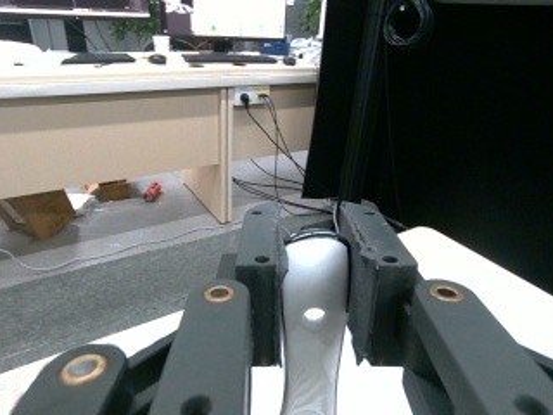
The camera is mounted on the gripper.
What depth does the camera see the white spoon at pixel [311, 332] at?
0.084 m.

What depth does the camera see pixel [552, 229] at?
1.080 m.

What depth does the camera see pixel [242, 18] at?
1.846 m.

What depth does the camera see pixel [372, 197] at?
1.699 m.

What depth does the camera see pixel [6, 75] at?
1.197 m.

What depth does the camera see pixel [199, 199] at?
2.136 m.

